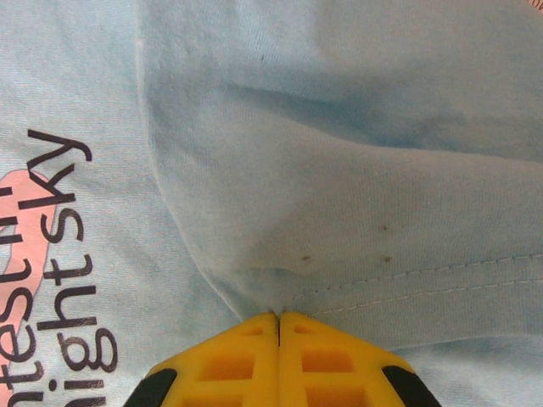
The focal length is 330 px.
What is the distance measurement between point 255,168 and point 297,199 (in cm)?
1.4

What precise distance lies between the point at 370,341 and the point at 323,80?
0.073m

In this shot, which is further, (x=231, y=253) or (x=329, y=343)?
(x=231, y=253)

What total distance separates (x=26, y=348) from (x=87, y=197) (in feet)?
0.169

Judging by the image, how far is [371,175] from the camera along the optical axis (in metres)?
0.089

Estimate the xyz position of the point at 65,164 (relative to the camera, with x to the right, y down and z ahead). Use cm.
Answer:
(-6.2, -1.2, 9.8)

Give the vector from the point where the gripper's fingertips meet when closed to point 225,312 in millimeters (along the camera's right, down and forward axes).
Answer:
(-16, -3, 4)

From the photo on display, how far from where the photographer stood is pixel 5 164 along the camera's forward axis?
10.0 cm

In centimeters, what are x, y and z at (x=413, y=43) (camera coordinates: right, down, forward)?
(3.9, -4.4, 9.1)

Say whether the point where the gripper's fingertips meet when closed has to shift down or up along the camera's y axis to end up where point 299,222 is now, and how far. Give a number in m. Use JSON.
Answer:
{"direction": "up", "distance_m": 0.030}

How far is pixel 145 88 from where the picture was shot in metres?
0.095

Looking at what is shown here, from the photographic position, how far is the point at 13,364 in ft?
0.337

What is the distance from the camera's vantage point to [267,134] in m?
0.093

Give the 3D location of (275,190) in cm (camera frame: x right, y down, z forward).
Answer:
(0.0, -0.4, 9.1)

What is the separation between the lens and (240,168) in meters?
0.093

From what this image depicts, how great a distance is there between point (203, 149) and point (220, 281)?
3.8 cm

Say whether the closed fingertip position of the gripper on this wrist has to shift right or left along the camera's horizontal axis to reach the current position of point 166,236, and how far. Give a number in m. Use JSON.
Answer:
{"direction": "left", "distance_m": 0.033}

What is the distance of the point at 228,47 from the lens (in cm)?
9.2

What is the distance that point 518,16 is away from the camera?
92 mm

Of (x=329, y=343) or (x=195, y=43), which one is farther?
(x=195, y=43)

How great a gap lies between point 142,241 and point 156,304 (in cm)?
1.9

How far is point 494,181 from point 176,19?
0.098m

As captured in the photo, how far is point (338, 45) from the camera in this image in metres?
0.090

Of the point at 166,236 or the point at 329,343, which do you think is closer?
the point at 329,343

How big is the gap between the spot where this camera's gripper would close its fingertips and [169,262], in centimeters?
3.7
